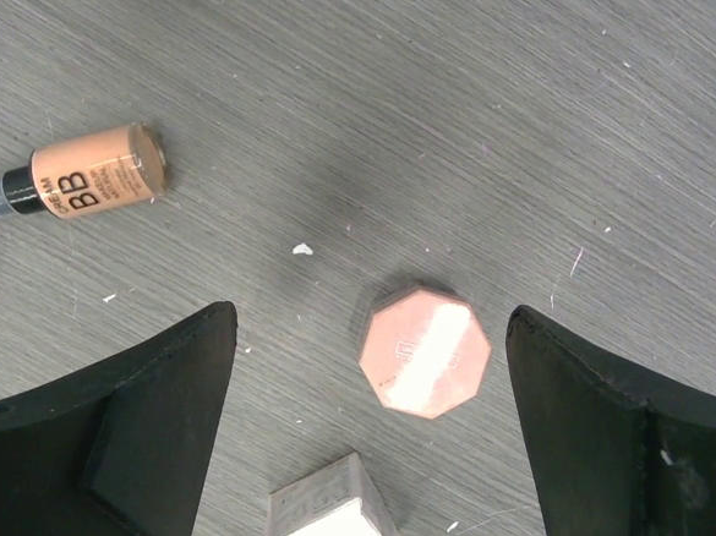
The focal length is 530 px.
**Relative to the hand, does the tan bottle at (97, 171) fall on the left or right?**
Left

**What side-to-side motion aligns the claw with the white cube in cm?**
Left: 2.1 centimetres

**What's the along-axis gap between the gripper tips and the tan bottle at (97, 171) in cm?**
10.1 centimetres

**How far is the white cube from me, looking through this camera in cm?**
25.9 centimetres

